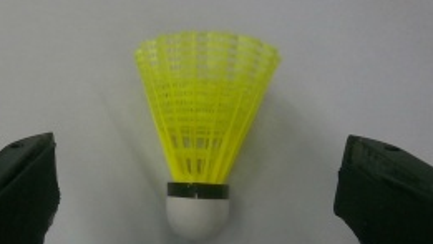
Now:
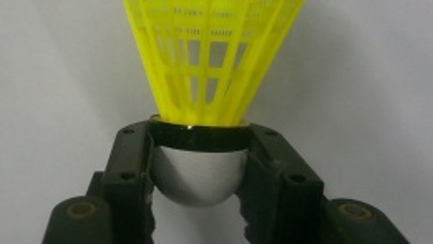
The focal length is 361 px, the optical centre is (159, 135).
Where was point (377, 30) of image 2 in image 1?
[316, 101]
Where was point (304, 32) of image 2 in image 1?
[261, 104]
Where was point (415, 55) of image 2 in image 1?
[348, 117]
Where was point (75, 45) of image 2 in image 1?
[86, 118]
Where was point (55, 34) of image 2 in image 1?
[70, 110]
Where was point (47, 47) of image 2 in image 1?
[63, 120]
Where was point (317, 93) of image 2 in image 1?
[277, 148]
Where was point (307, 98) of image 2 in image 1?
[270, 152]
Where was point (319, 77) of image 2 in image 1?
[277, 136]
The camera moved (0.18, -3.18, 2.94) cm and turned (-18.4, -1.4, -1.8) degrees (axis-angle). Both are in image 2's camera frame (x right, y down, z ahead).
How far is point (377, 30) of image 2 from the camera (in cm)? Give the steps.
In image 1: (316, 101)
Lens distortion: small
With the camera's turn undone = (316, 101) rotated by (18.4, 1.4, 1.8) degrees = (344, -19)
Shift in y = -19 - 30 = -49 px
Pixels from centre = -19 - 135 = -154 px
Depth = (focal length * move down - pixels from centre * move ahead) / shift = (361 * (-3.18) - (-154) * 2.94) / (-49) = (-1147.98 - (-452.76)) / (-49) = -695.22 / (-49) = 14.2 cm
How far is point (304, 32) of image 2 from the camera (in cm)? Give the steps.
In image 1: (261, 104)
Lens distortion: small
With the camera's turn undone = (261, 104) rotated by (18.4, 1.4, 1.8) degrees = (283, -17)
Shift in y = -17 - 32 = -49 px
Pixels from centre = -17 - 135 = -152 px
Depth = (focal length * move down - pixels from centre * move ahead) / shift = (361 * (-3.18) - (-152) * 2.94) / (-49) = (-1147.98 - (-446.88)) / (-49) = -701.1 / (-49) = 14.3 cm
